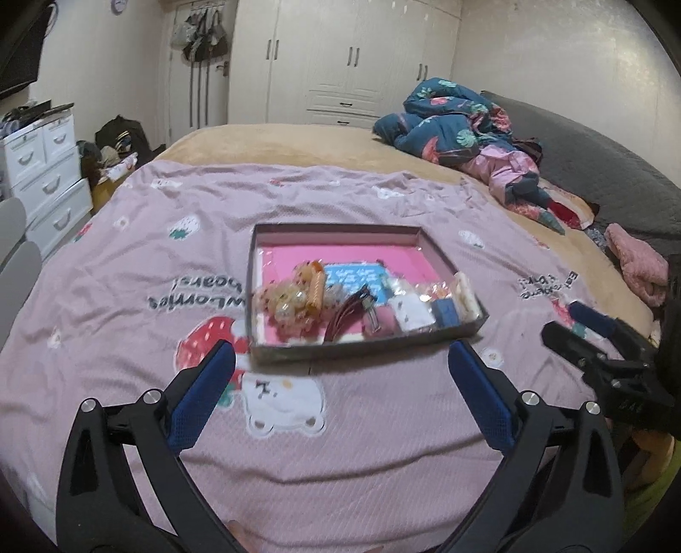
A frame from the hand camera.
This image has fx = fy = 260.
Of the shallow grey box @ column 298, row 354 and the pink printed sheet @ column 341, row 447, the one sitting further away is the shallow grey box.
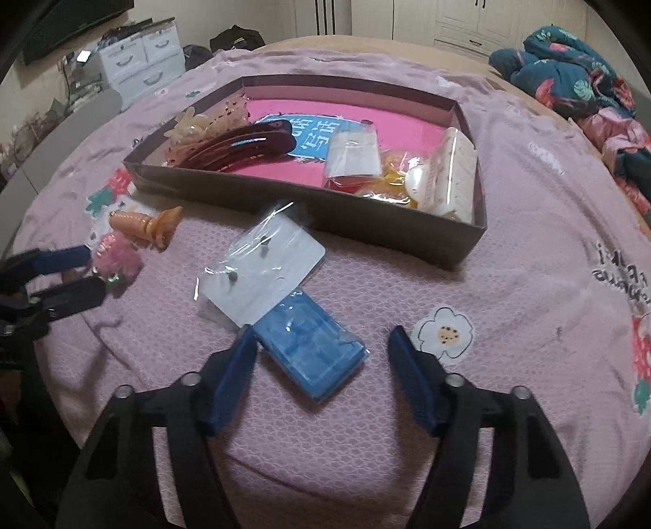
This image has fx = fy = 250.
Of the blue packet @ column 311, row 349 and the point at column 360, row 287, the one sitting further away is the point at column 360, row 287.
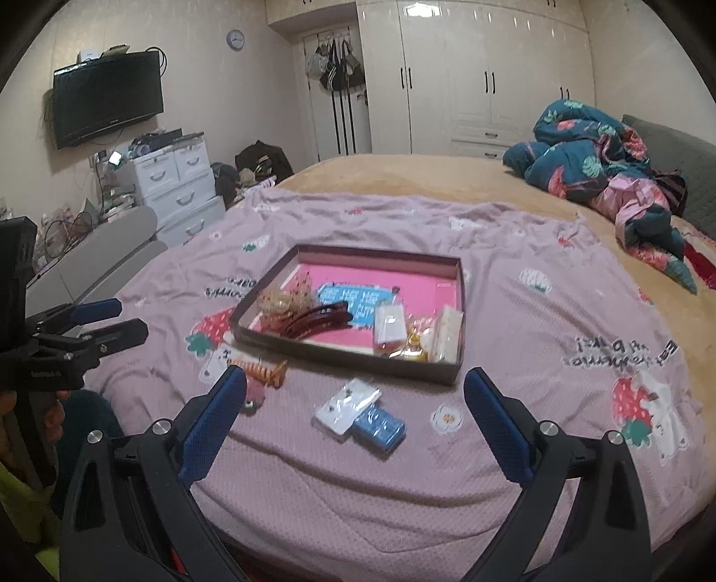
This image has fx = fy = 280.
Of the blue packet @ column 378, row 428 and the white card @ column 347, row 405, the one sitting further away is the white card.
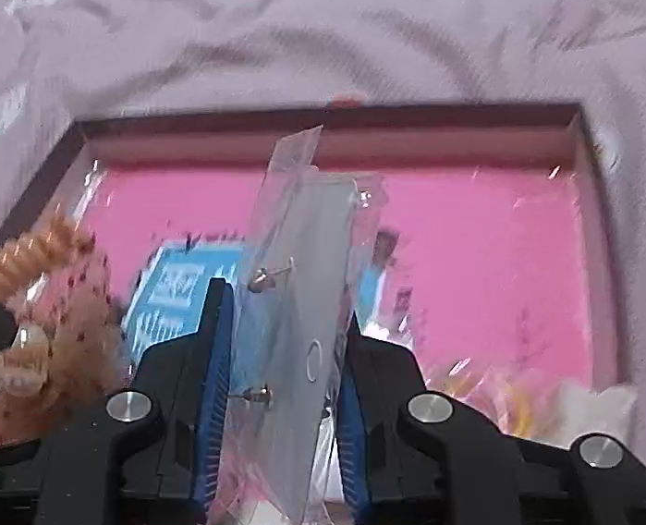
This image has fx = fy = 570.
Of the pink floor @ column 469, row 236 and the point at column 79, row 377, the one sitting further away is the pink floor @ column 469, row 236.
